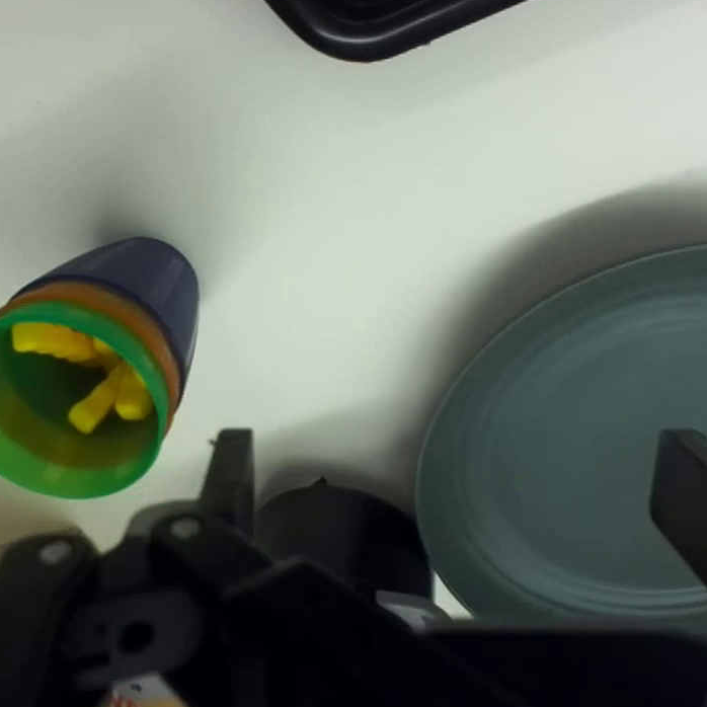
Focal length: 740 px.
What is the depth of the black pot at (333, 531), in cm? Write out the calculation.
True size ≈ 9.3 cm
Edges: (268, 499), (431, 575)
Size in pixels = √((431 − 268)² + (575 − 499)²) = 180 px
Distance = focal length × true size ÷ size in pixels = 740 × 9.3 ÷ 180 = 38.2 cm
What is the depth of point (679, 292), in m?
0.32
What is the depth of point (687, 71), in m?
0.29
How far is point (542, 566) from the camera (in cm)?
40.6
